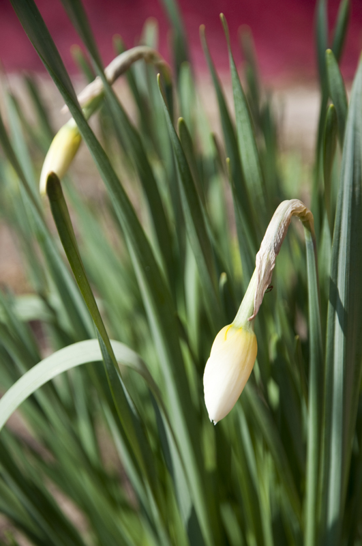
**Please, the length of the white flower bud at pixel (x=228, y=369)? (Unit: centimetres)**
2.8

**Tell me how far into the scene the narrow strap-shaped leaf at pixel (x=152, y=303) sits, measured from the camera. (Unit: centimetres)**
20.1

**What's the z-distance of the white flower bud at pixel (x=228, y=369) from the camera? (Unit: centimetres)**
14.6

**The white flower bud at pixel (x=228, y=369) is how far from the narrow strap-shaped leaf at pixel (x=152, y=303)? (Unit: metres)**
0.062

